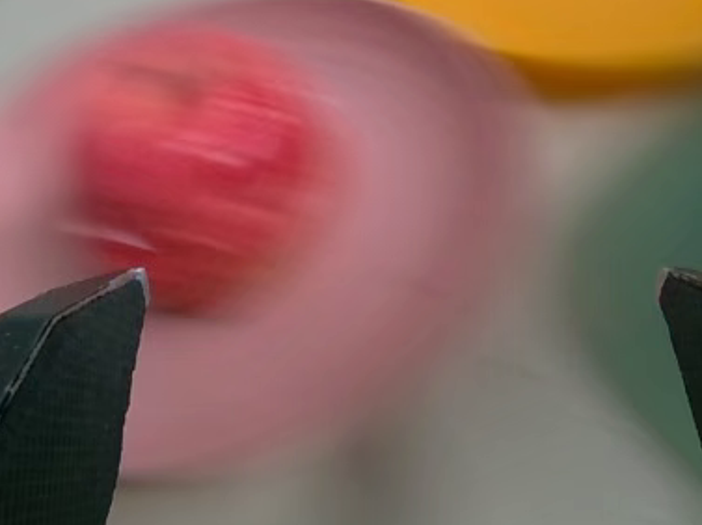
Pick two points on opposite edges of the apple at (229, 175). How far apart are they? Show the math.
Physical size ~ 6.7 cm
Edge pixels: (77, 152), (312, 188)
Apparent size = sqrt((312 - 77)**2 + (188 - 152)**2) = 238 px
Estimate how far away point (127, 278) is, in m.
0.094
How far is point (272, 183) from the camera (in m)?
0.202
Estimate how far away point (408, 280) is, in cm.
20.8
